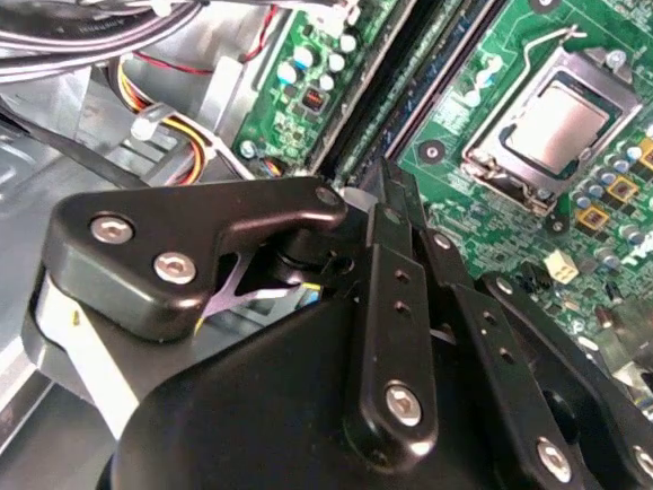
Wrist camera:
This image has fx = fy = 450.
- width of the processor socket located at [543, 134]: 66 millimeters
